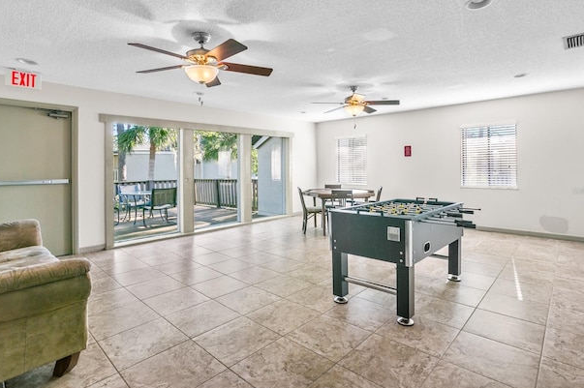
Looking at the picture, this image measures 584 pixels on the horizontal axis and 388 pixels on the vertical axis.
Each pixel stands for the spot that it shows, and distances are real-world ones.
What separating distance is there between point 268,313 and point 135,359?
1042 millimetres

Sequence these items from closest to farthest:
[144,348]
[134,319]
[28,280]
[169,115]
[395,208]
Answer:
1. [28,280]
2. [144,348]
3. [134,319]
4. [395,208]
5. [169,115]

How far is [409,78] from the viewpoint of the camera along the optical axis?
4.54 meters

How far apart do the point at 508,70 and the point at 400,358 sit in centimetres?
400

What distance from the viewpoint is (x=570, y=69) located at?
4064 mm

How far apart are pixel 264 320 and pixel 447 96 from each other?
16.5 ft

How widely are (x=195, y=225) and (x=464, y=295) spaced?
5492mm

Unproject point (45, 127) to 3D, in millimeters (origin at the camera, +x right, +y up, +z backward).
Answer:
(-3543, 962, -4635)

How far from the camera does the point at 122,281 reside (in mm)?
3653

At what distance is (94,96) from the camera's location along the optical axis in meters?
4.92

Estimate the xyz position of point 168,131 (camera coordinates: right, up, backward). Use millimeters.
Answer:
(-3141, 1602, -8141)

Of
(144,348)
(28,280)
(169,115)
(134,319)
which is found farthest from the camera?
(169,115)

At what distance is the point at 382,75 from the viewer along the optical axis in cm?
439

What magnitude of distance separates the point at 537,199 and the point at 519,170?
572mm

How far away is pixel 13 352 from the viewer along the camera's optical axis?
1744mm

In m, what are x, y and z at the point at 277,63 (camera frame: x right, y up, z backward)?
(-0.17, 1.58, -3.83)

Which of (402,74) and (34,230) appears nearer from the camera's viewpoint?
(34,230)

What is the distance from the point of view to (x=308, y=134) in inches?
340

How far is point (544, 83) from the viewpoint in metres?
4.74

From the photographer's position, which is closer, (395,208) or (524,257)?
(395,208)

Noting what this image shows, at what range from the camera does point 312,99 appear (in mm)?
5800

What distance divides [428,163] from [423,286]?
4.07 metres

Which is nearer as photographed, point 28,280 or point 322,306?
point 28,280
